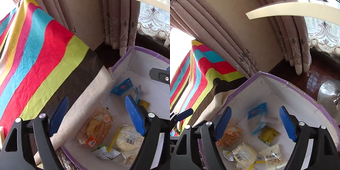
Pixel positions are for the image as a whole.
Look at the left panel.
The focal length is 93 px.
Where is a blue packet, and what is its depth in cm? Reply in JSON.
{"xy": [121, 86], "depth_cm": 26.3}
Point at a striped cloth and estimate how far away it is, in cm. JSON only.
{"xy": [29, 57], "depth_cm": 20.1}
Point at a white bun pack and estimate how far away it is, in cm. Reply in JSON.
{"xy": [127, 140], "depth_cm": 17.1}
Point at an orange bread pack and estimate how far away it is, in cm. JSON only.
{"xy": [96, 126], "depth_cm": 19.5}
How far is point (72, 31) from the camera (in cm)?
52.5
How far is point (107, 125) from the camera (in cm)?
19.8
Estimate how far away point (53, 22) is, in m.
0.168
